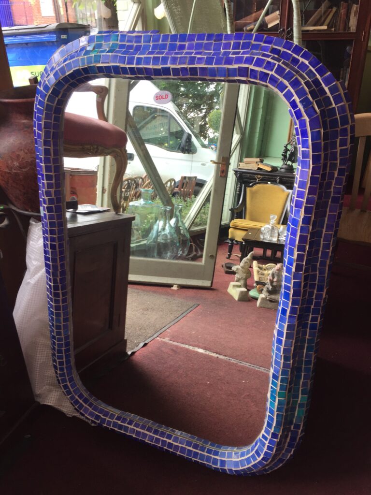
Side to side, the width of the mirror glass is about 463 millimetres.
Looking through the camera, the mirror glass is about 1174 millimetres away.
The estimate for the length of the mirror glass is 730 millimetres.
